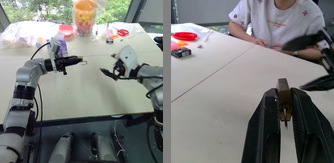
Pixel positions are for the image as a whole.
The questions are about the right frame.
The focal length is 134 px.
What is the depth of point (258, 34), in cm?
77.8
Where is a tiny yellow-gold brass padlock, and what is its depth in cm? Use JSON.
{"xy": [283, 98], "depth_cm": 9.0}
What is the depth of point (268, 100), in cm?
7.7
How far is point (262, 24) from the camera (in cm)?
75.2
